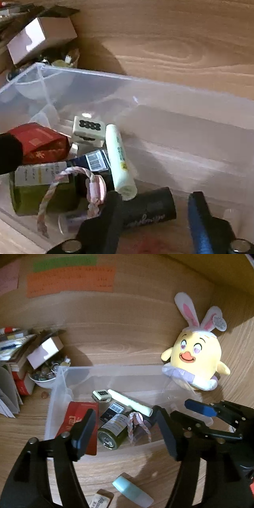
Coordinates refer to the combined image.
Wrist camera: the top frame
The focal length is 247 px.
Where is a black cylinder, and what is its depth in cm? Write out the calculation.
Position in the image: (149, 213)
Opposite edges: (143, 192), (150, 224)
Span in pixels = √((150 − 143)² + (224 − 192)²) = 33 px
Actual span ≈ 2.4 cm
Distance from the camera = focal length × actual span / span in pixels = 247 × 2.4 / 33 = 18.0 cm
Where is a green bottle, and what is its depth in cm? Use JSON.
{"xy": [38, 186], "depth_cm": 16.2}
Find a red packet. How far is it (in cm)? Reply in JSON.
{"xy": [38, 141], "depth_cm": 21.1}
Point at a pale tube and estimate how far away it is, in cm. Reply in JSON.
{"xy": [119, 161], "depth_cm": 19.6}
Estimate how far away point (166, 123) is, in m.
0.235
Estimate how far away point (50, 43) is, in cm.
28.3
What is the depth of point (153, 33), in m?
0.293
